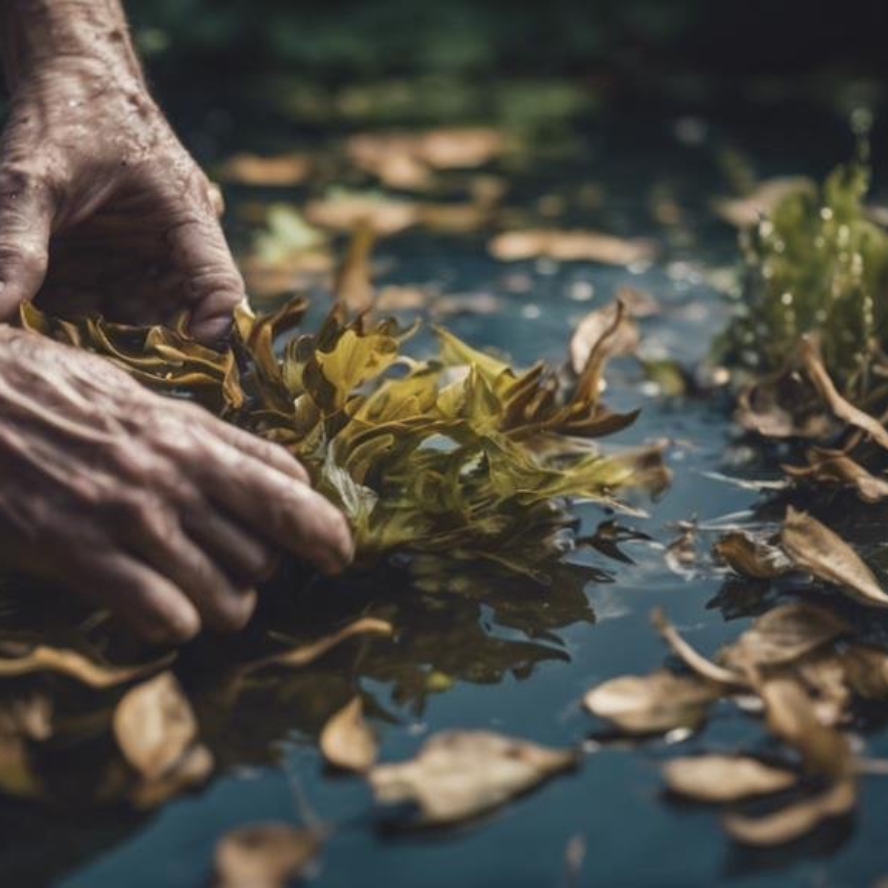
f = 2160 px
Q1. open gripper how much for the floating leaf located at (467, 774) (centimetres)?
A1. 2.7 cm.

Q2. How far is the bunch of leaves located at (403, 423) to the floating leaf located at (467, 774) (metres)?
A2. 0.154 m.

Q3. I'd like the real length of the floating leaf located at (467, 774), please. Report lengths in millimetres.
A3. 66 mm.

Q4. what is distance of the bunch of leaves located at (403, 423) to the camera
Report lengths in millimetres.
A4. 791 mm.

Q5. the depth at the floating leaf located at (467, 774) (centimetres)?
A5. 68.7 cm.

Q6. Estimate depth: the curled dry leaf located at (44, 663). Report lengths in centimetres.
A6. 71.5 cm.

